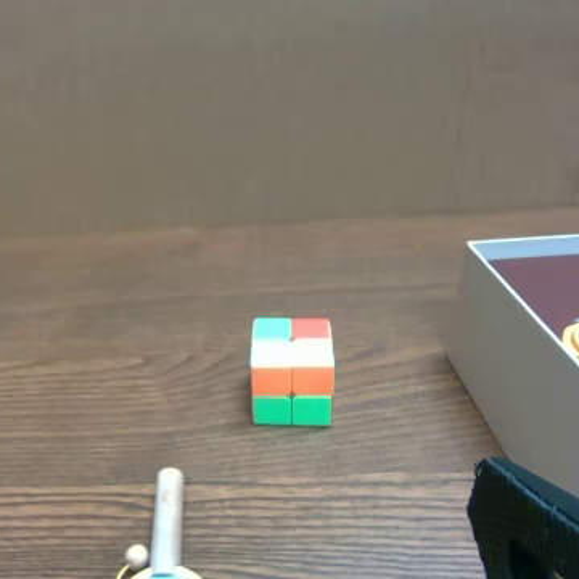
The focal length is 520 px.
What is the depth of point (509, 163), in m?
0.565
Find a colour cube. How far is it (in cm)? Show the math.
Pixel: (291, 343)
Edges: (292, 319), (292, 425)
Span in pixels = 425 - 319 = 106 px
Actual span ~ 6.7 cm
Depth = focal length * actual span / span in pixels = 520 * 6.7 / 106 = 32.9 cm
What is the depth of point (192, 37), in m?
0.505
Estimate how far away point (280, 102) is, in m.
0.536
